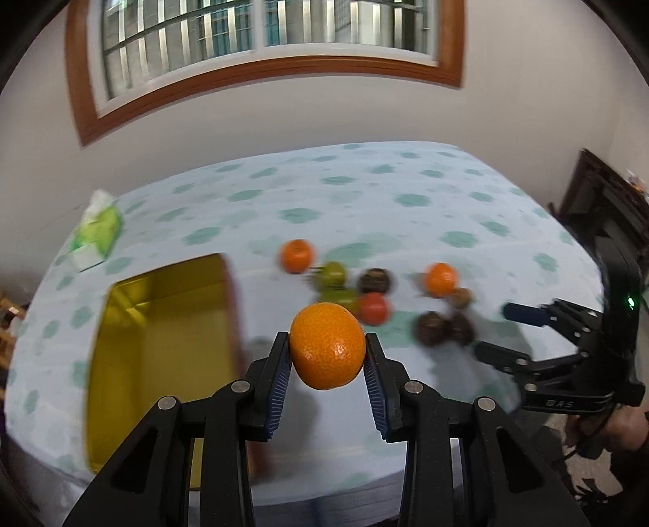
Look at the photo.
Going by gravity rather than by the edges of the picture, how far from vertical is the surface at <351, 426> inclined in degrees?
90
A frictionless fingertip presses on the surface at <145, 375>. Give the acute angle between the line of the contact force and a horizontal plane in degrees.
89
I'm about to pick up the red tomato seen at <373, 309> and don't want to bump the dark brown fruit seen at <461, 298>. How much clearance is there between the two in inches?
3.0
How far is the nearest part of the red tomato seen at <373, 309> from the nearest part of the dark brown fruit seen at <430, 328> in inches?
1.1
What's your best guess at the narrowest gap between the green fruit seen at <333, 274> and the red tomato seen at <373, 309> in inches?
1.0
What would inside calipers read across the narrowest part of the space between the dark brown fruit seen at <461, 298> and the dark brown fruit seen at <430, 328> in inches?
1.4
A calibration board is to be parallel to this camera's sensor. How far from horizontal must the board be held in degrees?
45
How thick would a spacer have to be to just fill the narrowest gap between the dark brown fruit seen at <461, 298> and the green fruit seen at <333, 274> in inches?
4.8
